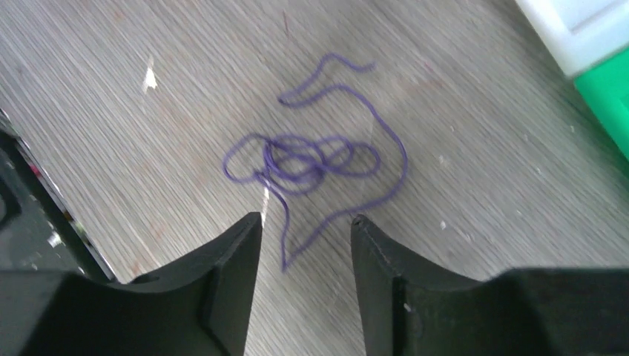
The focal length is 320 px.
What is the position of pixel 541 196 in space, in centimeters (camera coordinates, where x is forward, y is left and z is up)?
(15.9, -11.5, -0.7)

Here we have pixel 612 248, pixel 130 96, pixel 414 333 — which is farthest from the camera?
pixel 130 96

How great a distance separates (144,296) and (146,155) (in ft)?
0.592

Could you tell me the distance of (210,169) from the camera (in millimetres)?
194

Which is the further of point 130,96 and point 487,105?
point 130,96

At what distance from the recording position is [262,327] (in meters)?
0.183

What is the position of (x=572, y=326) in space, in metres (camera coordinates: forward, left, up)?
(0.030, -0.025, -0.014)

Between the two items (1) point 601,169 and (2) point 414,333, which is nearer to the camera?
(2) point 414,333

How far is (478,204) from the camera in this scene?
0.164 m

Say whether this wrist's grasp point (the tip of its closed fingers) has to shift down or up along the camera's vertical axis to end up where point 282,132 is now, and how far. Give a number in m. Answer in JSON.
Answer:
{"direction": "up", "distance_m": 0.047}

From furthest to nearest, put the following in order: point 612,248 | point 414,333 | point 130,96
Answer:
1. point 130,96
2. point 612,248
3. point 414,333

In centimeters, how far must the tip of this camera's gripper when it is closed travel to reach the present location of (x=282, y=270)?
4.8

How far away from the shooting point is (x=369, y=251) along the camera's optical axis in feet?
0.331

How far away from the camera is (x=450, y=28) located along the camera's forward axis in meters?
0.171

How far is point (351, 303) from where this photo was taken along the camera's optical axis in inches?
6.84

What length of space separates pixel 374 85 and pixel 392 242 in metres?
0.103

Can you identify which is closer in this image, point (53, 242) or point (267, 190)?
point (267, 190)

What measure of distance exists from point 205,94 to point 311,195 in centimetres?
9.1

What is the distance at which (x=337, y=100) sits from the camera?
0.181 metres

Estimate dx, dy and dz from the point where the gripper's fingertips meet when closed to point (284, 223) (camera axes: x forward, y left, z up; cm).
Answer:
(3.4, 1.2, -0.6)

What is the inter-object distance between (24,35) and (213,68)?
15.2 centimetres

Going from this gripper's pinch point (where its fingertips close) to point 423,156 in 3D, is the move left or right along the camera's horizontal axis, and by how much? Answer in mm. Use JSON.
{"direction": "right", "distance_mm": 63}

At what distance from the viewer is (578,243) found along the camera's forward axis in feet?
0.507

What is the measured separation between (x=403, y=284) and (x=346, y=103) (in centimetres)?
12.9

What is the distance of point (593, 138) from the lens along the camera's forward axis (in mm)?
155

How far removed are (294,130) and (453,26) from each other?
0.337 feet

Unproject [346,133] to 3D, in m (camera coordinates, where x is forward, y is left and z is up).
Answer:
(0.179, -0.020, 0.027)
